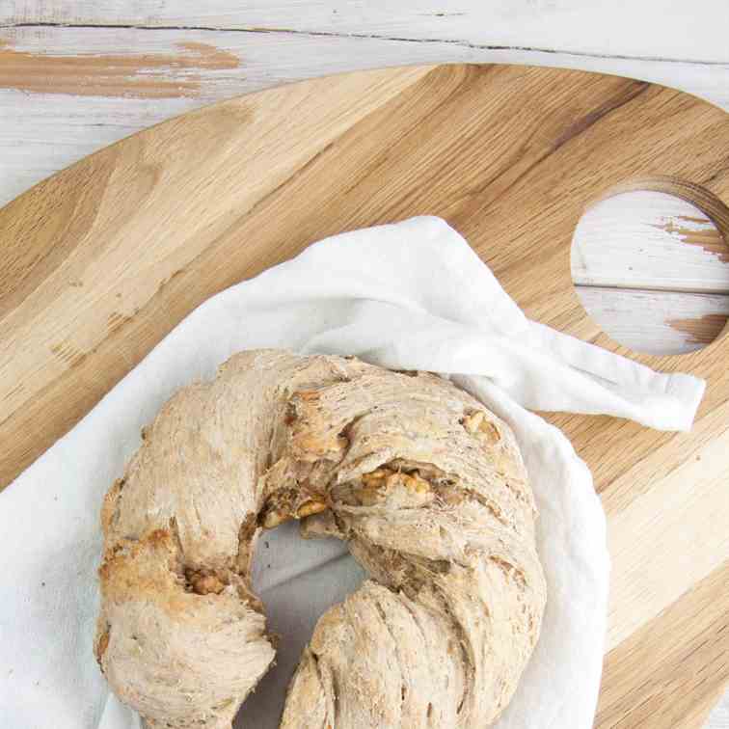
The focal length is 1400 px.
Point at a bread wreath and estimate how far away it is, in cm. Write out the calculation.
Position in the image: (345, 489)
Endpoints: (106, 551), (534, 547)
Apparent span = sqrt((534 - 106)^2 + (551 - 547)^2) = 428 px
Physical span: about 20.5 cm
Distance = focal length * physical span / apparent span = 1400 * 20.5 / 428 = 67.1 cm
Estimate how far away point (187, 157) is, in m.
0.771
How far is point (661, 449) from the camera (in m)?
0.756
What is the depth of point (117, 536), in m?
0.682
